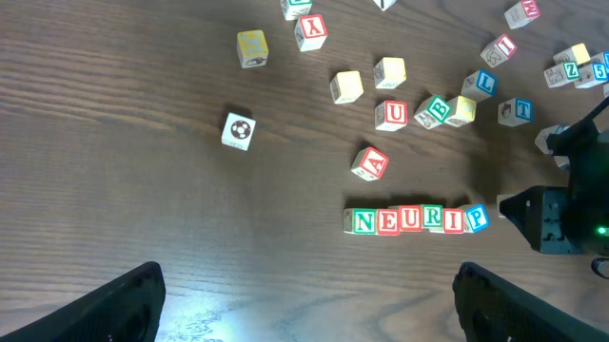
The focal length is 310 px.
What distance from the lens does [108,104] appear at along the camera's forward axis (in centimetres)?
33.4

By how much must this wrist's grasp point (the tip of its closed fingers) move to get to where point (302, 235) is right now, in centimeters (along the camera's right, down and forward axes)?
(-0.5, 4.2, 27.1)

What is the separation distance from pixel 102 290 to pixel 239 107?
1.027 feet

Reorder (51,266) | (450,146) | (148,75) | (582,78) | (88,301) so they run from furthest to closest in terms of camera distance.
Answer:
(582,78), (450,146), (148,75), (51,266), (88,301)

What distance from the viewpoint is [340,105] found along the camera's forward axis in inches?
15.86

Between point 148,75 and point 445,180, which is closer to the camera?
point 148,75

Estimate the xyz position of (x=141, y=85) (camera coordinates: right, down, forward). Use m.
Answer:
(-0.186, -0.098, 0.345)

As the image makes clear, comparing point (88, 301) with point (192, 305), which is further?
point (192, 305)

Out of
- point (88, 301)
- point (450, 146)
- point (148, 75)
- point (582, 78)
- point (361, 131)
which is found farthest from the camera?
point (582, 78)

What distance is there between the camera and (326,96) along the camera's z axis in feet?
1.31

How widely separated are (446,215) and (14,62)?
20.08 inches

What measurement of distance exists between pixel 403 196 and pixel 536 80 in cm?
31.7

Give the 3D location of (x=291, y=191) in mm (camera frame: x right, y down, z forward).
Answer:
(-18, 24, 371)

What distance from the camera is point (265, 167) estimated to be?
0.37m

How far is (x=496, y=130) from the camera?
0.46 metres

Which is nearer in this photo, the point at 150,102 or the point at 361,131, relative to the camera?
the point at 150,102

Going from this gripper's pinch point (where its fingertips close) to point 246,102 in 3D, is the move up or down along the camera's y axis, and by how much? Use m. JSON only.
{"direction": "up", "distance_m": 0.118}

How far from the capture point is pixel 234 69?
1.227ft

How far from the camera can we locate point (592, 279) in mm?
466

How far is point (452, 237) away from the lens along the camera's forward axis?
417 millimetres

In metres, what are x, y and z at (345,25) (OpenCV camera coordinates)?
(0.054, -0.202, 0.423)

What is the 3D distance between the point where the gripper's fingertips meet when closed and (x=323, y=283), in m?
0.29

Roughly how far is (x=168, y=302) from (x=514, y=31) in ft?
2.08

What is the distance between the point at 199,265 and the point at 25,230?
0.17 m

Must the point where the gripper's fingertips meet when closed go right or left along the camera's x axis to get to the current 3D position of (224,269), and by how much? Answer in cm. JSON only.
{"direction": "left", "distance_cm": 9.0}

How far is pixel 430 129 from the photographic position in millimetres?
433

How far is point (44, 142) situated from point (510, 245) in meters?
0.59
